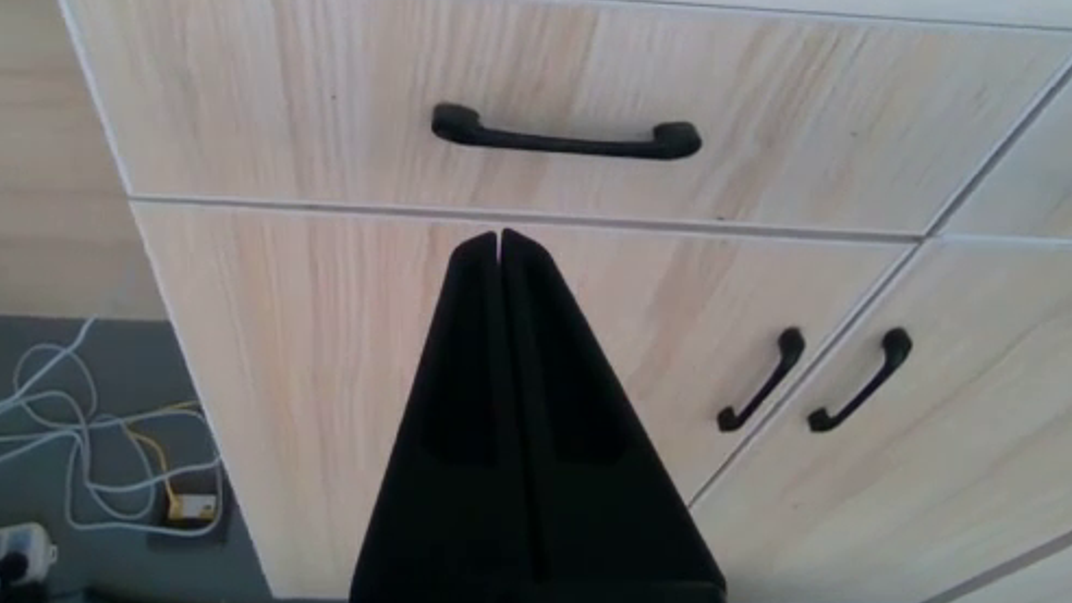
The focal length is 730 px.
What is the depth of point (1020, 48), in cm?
28.6
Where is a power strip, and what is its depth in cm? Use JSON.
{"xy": [25, 538], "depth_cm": 100.2}
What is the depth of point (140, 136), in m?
0.31
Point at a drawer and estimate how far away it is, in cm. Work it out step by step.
Position in the image: (271, 81)
Endpoints: (95, 82), (1007, 132)
Apparent size = sqrt((1007 - 95)**2 + (132 - 82)**2) = 913 px
Real size ~ 38.9 cm
Distance from the camera = focal length * real size / apparent size = 730 * 38.9 / 913 = 31.1 cm
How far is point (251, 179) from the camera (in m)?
0.34
